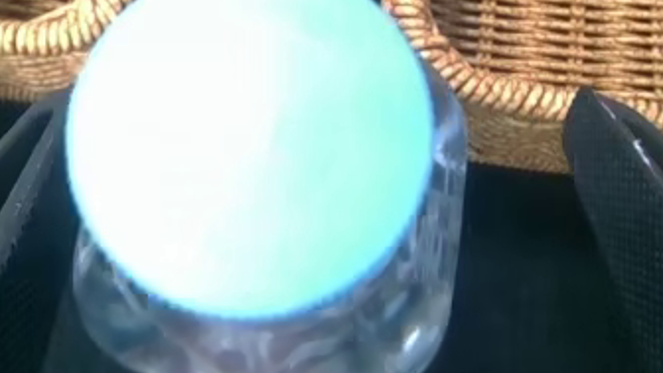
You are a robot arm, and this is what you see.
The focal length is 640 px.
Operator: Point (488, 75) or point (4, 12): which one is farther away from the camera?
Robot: Farther: point (4, 12)
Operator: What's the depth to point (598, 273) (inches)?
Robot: 8.9 inches.
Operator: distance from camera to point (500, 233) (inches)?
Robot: Looks like 8.9 inches.
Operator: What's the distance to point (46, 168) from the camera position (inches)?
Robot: Close to 3.8 inches.
